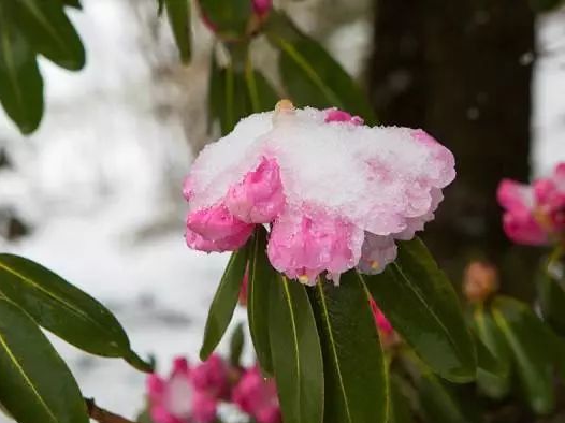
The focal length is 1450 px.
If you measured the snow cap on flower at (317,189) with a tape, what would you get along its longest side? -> ~11.4 cm
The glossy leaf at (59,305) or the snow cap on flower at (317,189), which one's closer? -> the snow cap on flower
